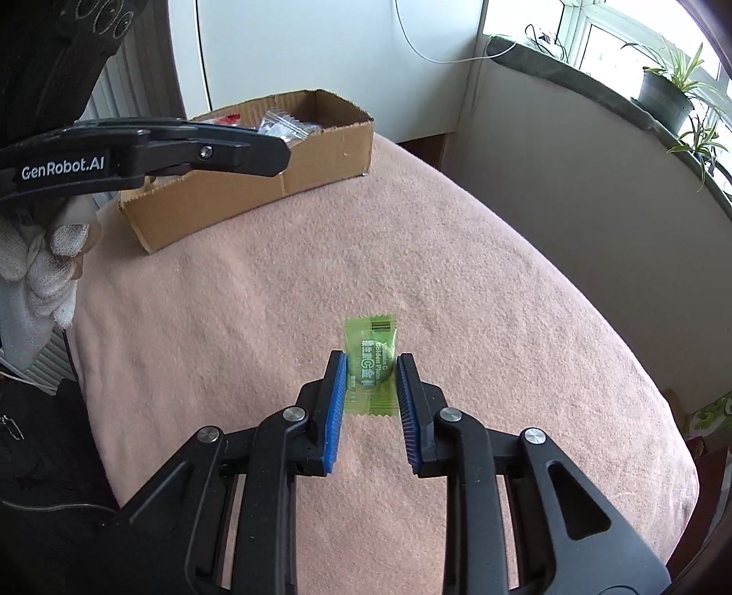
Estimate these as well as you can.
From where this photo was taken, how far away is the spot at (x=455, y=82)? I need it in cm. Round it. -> Approx. 54 cm.
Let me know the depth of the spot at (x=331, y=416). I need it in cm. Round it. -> Approx. 8 cm.
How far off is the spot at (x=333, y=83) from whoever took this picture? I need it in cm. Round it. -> Approx. 40 cm.
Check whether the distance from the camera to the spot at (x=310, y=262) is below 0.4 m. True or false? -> True.
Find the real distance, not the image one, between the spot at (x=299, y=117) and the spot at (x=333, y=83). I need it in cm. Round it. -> Approx. 14 cm.
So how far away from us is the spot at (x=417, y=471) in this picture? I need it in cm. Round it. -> Approx. 7 cm.
